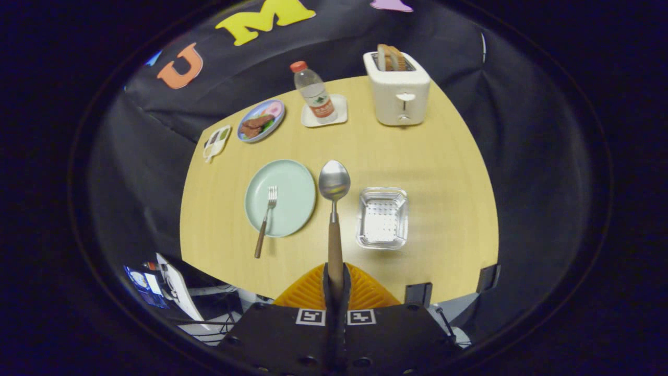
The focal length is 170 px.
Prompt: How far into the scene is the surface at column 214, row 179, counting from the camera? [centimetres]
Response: 48.8 centimetres.

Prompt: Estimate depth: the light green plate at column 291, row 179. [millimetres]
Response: 392 millimetres.

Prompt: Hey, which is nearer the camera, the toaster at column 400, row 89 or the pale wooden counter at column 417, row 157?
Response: The toaster.

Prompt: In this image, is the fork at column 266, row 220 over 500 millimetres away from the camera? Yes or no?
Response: No.

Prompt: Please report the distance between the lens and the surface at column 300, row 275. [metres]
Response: 0.311 metres.

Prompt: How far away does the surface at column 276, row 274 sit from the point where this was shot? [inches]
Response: 12.7 inches.

